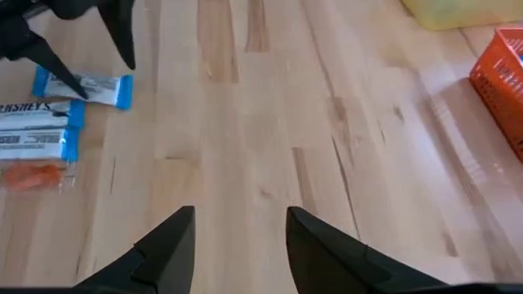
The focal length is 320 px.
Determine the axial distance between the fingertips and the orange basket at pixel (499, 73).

250 mm.

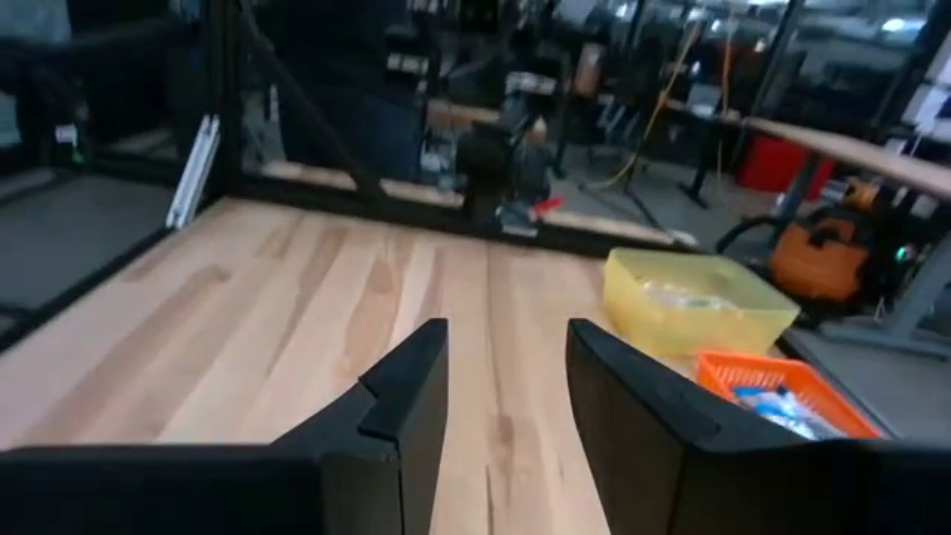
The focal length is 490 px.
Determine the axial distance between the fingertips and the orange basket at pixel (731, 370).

276 mm.

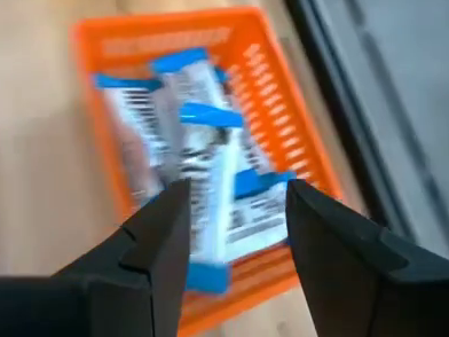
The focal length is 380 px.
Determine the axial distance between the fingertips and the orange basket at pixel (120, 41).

107 mm.

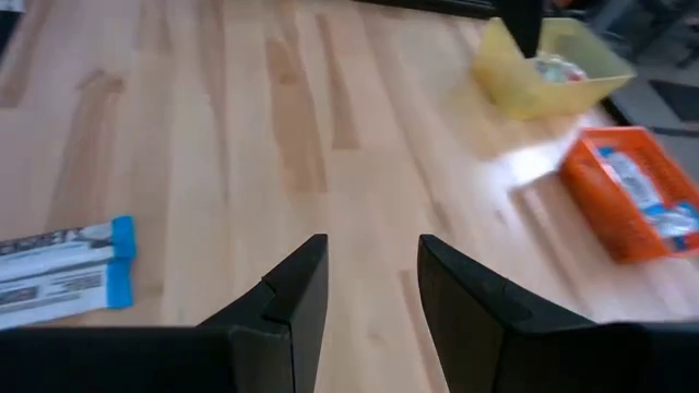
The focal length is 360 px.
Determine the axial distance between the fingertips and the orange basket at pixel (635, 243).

205 mm.

